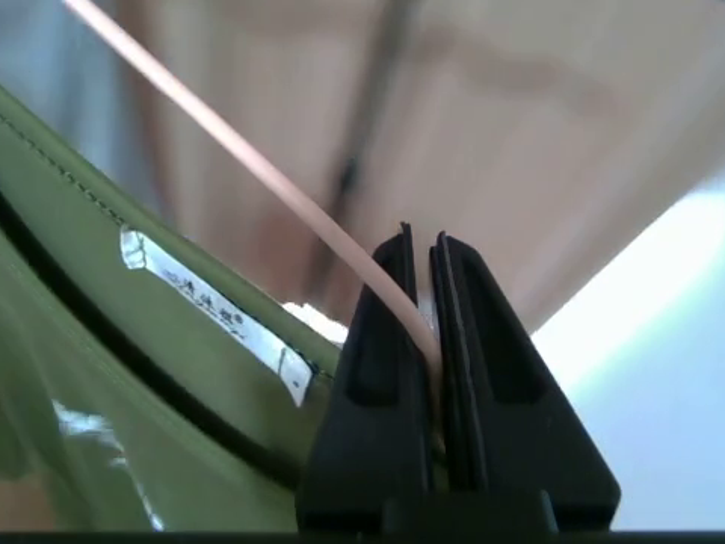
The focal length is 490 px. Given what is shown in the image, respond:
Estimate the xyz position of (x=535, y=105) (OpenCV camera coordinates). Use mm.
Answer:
(301, -290, 838)

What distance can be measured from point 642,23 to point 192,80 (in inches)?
27.21

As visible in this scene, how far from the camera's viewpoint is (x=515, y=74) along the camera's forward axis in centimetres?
78.9

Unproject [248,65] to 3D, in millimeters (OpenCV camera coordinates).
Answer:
(-170, -308, 740)

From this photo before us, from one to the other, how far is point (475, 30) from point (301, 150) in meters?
0.36

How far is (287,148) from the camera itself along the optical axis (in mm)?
896

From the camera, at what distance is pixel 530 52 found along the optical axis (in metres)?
0.76

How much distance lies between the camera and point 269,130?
0.86 metres

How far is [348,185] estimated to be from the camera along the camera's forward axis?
3.238 ft

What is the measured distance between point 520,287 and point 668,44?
2.311ft

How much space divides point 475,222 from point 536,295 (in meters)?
0.36

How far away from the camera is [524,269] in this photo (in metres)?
1.26

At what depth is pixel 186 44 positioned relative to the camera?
711 mm

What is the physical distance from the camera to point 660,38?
2.406ft

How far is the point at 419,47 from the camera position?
739 millimetres

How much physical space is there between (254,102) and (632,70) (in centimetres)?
62.2

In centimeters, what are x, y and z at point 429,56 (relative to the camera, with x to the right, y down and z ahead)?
(10.5, -33.4, 75.5)
